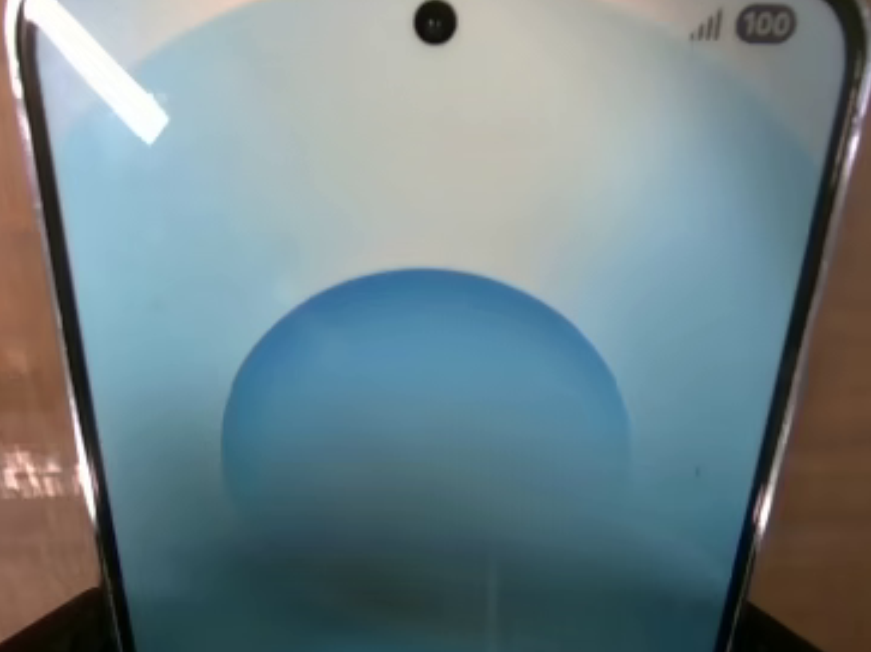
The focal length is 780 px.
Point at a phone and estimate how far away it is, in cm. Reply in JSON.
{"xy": [437, 176], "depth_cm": 6.9}
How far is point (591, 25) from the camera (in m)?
0.064
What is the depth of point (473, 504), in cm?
8.2
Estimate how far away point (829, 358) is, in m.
0.084
